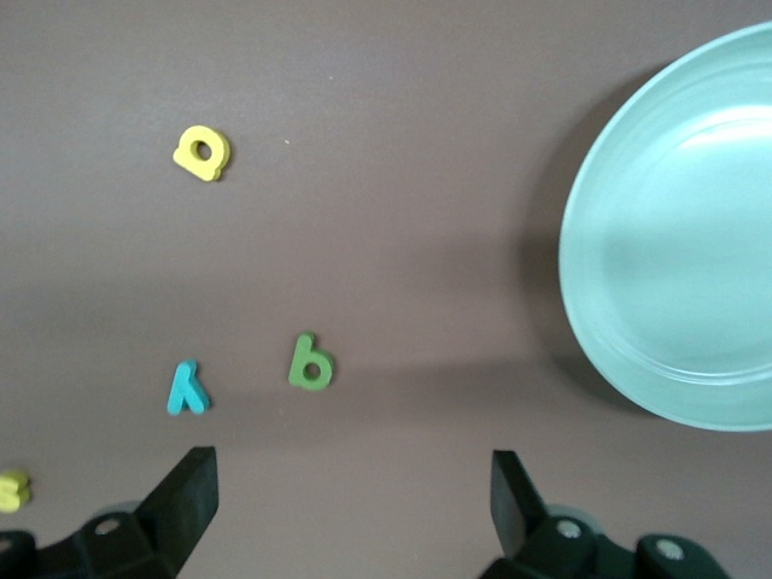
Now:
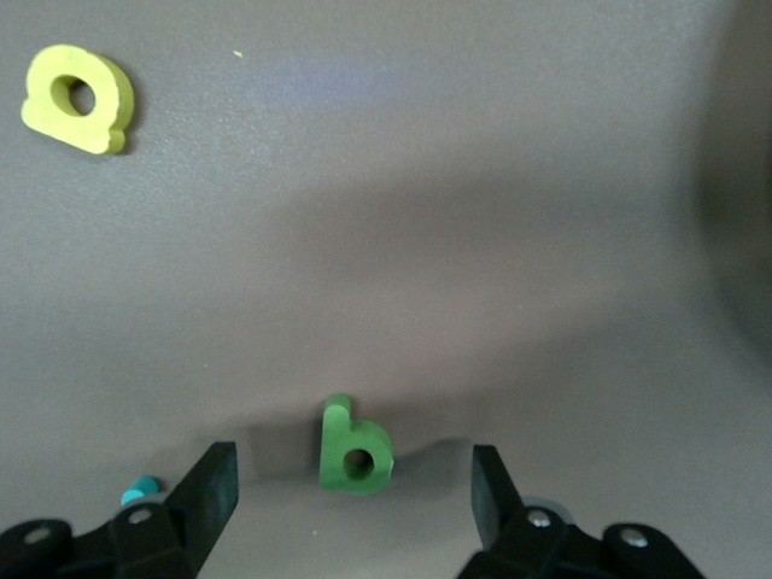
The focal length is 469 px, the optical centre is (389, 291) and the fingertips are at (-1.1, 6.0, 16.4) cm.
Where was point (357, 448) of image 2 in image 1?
[312, 362]
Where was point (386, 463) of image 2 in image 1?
[327, 373]
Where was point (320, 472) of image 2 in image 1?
[289, 375]
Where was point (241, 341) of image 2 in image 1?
[260, 292]
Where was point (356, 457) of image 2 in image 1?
[311, 367]
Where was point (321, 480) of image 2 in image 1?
[290, 380]
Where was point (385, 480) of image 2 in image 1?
[326, 383]
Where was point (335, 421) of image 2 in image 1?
[303, 345]
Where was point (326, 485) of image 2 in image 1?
[292, 383]
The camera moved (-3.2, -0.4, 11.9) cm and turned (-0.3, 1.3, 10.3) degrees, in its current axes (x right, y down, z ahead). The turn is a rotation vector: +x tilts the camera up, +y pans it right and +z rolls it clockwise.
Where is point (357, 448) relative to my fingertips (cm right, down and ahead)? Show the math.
Match in image 1: (312, 362)
Lens distortion: small
With the camera's turn undone = (312, 362) rotated by (0.3, -1.3, -10.3) degrees = (315, 373)
Shift in y = 373 - 448 = -75 px
Pixels from centre = 373 - 291 = 82 px
Depth = (focal length × move down - pixels from centre × move ahead) / shift = (469 × (-0.4) - 82 × 11.9) / (-75) = (-187.6 - 975.8) / (-75) = -1163.4 / (-75) = 15.5 cm
Right of the camera = (x - centre x) × depth / focal length = (357 - 389) × 15.5 / 469 = -1.1 cm
Down from the camera = (y - centre y) × depth / focal length = (448 - 291) × 15.5 / 469 = 5.2 cm
Offset = (right, down, depth) - fingertips = (-1.1, 5.2, 15.5) - (-1.1, 6.0, 16.4) = (0.0, -0.8, -0.9) cm
Is that point where the fingertips would close? yes
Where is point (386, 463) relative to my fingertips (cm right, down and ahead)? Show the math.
Match in image 1: (327, 373)
Lens distortion: small
With the camera's turn undone = (327, 373) rotated by (0.3, -1.3, -10.3) degrees = (332, 381)
Shift in y = 381 - 463 = -82 px
Pixels from centre = 381 - 291 = 90 px
Depth = (focal length × move down - pixels from centre × move ahead) / shift = (469 × (-0.4) - 90 × 11.9) / (-82) = (-187.6 - 1071) / (-82) = -1258.6 / (-82) = 15.3 cm
Right of the camera = (x - centre x) × depth / focal length = (386 - 389) × 15.3 / 469 = -0.1 cm
Down from the camera = (y - centre y) × depth / focal length = (463 - 291) × 15.3 / 469 = 5.6 cm
Offset = (right, down, depth) - fingertips = (-0.1, 5.6, 15.3) - (-1.1, 6.0, 16.4) = (1.0, -0.4, -1.1) cm
Is that point where the fingertips would close? yes
